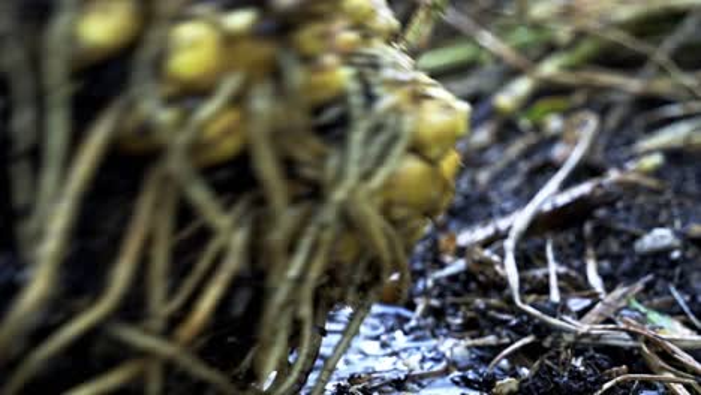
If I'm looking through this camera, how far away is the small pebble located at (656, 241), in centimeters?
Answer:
40.9 centimeters
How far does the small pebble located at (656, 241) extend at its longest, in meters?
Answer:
0.013 meters
